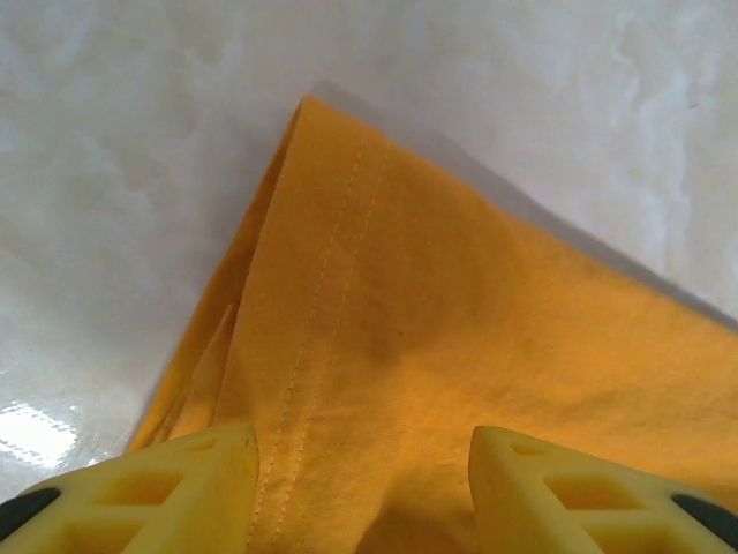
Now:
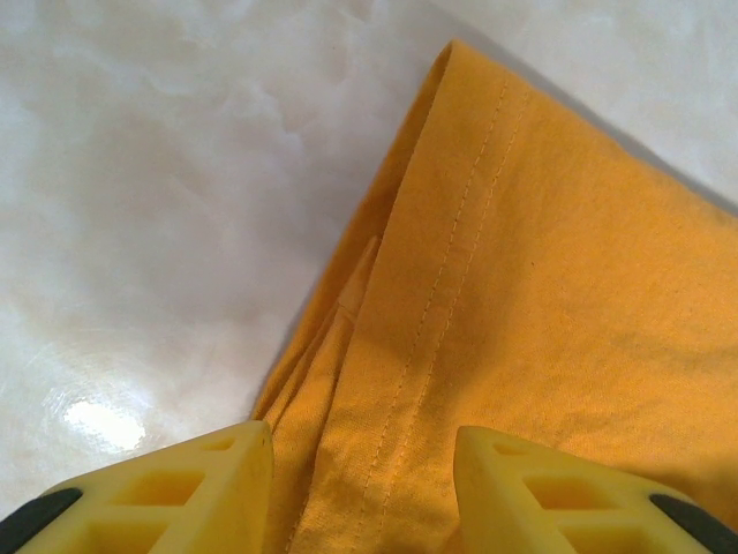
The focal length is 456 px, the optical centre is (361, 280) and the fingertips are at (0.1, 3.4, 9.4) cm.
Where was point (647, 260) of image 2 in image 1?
[519, 317]
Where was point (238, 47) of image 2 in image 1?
[67, 97]
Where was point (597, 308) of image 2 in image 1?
[470, 366]
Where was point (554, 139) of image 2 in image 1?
[417, 199]
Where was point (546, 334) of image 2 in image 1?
[416, 391]
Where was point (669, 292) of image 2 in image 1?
[544, 347]
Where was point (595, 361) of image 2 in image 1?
[466, 416]
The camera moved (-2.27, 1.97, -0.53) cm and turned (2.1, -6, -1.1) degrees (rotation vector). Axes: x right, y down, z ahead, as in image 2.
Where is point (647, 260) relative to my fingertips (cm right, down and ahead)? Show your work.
In image 1: (519, 317)
Lens distortion: small
Corrected for the turn = (519, 317) rotated by (-2.1, 6, 1.1) degrees = (575, 340)
Parallax in y = 340 - 260 = 80 px
Pixels from centre = 340 - 280 = 60 px
Depth = (focal length · move down - pixels from centre · move ahead) / parallax = (456 · 1.97 - 60 · (-0.53)) / 80 = (898.32 - (-31.8)) / 80 = 930.12 / 80 = 11.6 cm
Right of the camera = (x - centre x) · depth / focal length = (647 - 361) · 11.6 / 456 = 7.3 cm
Down from the camera = (y - centre y) · depth / focal length = (260 - 280) · 11.6 / 456 = -0.5 cm
From the fingertips = (right, down, depth) - fingertips = (7.3, -0.5, 11.6) - (0.1, 3.4, 9.4) = (7.2, -3.9, 2.2) cm
Between the fingers? no
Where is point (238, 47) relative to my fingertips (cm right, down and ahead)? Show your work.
In image 1: (67, 97)
Lens distortion: small
Corrected for the turn = (67, 97) rotated by (-2.1, 6, 1.1) degrees = (137, 121)
Parallax in x = 137 - 238 = -101 px
Pixels from centre = 137 - 361 = -224 px
Depth = (focal length · move right - pixels from centre · move ahead) / parallax = (456 · (-2.27) - (-224) · (-0.53)) / (-101) = (-1035.12 - 118.72) / (-101) = -1153.84 / (-101) = 11.4 cm
Right of the camera = (x - centre x) · depth / focal length = (238 - 361) · 11.4 / 456 = -3.1 cm
Down from the camera = (y - centre y) · depth / focal length = (47 - 280) · 11.4 / 456 = -5.8 cm
From the fingertips = (right, down, depth) - fingertips = (-3.1, -5.8, 11.4) - (0.1, 3.4, 9.4) = (-3.2, -9.2, 2.0) cm
Between the fingers? no
